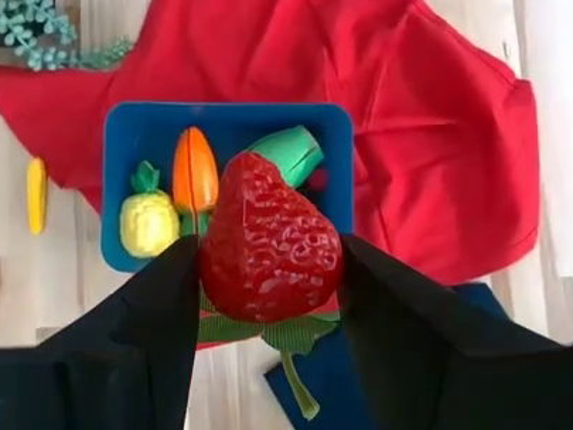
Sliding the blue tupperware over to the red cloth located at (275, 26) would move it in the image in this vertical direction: up.
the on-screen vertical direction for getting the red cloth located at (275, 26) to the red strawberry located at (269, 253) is down
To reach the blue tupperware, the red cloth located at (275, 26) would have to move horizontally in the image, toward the left.
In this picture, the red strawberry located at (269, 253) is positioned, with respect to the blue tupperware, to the right.
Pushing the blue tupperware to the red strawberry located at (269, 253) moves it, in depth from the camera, closer
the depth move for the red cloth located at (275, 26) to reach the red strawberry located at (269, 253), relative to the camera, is closer
